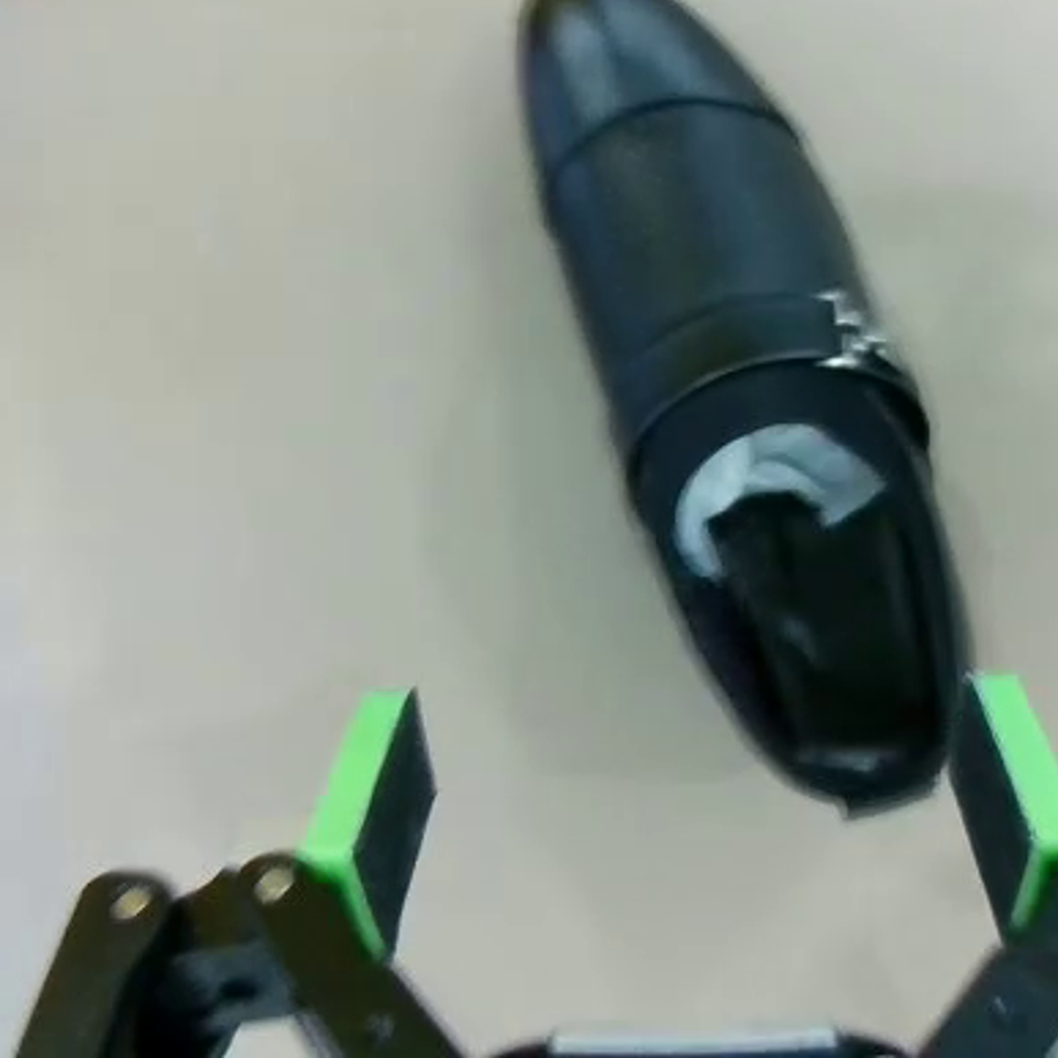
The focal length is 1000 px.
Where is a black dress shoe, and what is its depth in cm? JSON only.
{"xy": [766, 408], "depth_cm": 23.3}
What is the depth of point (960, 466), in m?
0.320
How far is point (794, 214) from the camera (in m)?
0.257
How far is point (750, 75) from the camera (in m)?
0.295
